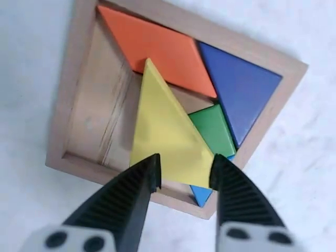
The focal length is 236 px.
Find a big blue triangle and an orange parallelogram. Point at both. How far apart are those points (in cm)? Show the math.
Big blue triangle: at (241, 89), depth ≈ 12.9 cm
Orange parallelogram: at (157, 47), depth ≈ 12.1 cm
Difference across the image ≈ 5.0 cm
Depth difference = 12.9 - 12.1 = 0.8 cm
Total distance = √(difference across the image² + depth difference²) = √(5.0² + 0.8²) = 5.1 cm
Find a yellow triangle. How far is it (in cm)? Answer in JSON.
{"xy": [162, 131], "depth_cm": 13.5}
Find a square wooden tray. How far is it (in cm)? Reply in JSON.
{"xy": [78, 79], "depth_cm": 13.6}
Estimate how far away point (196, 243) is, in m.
0.199
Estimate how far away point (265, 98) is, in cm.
13.1
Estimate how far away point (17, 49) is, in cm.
13.1
